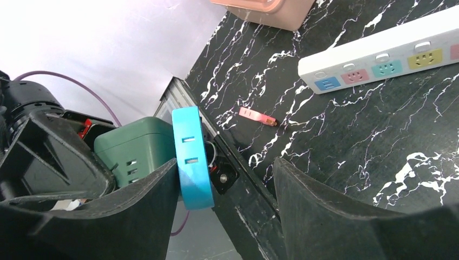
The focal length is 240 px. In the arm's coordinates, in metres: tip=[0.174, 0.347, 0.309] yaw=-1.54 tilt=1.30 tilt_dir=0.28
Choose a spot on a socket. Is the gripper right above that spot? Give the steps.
Socket: pixel (426, 59)
Where the gripper would land: (226, 162)
Offset right in the picture: about 0.123 m
Offset up in the picture: about 0.154 m
Picture right, in the arm's axes = (cos(yaw), sin(yaw)) = (cos(-1.54), sin(-1.54)) = (0.031, -1.000)
Picture up, in the arm's axes = (-sin(yaw), cos(yaw)) = (1.000, 0.031)
Move = offset right * picture right + offset up * picture up = 0.123 * (0.031, -1.000) + 0.154 * (1.000, 0.031) = (0.158, -0.118) m
Goal = tip + move = (0.174, 0.347) + (0.158, -0.118) = (0.332, 0.229) m
Length of the move = sqrt(0.158^2 + (-0.118)^2) = 0.197 m
Lined up (within 0.02 m)? 0.197 >= 0.02, so no
